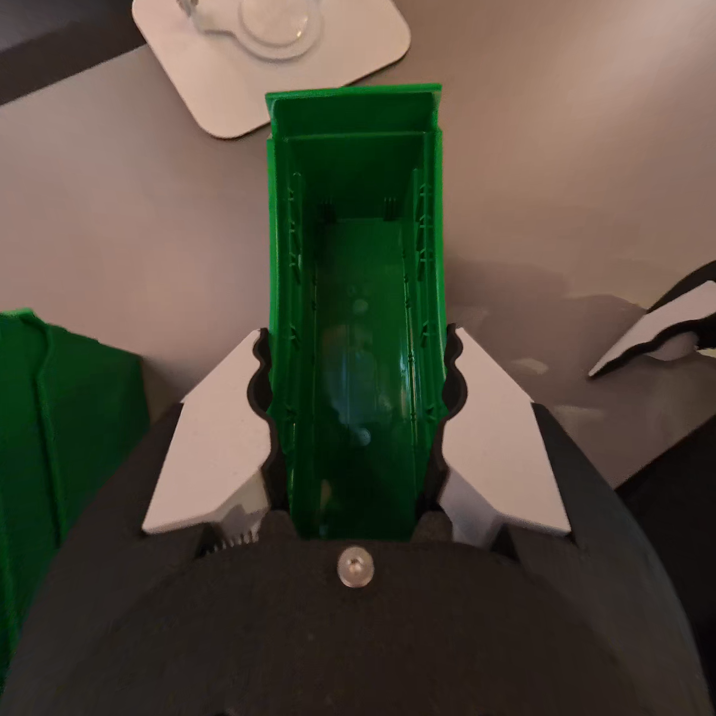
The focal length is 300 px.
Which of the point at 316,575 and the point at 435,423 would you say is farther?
the point at 435,423

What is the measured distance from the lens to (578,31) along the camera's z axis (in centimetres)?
31.7

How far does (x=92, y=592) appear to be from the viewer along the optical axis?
0.049 meters

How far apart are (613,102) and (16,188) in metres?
0.573

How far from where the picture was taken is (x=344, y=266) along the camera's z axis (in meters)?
0.233

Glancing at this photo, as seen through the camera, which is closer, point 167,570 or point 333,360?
point 167,570

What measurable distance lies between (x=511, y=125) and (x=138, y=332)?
0.403 metres

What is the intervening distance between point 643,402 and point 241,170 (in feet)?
1.420

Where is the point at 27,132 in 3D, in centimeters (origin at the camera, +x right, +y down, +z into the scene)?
(-28.9, -19.7, 26.3)

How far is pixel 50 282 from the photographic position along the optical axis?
253mm

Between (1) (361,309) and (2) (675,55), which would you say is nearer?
(1) (361,309)

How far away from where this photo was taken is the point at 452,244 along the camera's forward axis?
28.4cm

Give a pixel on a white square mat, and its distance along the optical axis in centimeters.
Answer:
[271,69], 28.2 centimeters

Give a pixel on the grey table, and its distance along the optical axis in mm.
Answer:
[135, 232], 262 mm

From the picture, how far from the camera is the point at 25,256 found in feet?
0.830

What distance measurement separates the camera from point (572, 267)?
0.291 m

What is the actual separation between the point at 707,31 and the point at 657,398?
41.1 cm

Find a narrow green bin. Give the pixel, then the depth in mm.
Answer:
(356, 271), 231 mm

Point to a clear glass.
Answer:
[275, 27]

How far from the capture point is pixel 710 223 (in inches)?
12.08

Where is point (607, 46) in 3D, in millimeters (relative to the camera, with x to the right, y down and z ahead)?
(263, -330, 317)
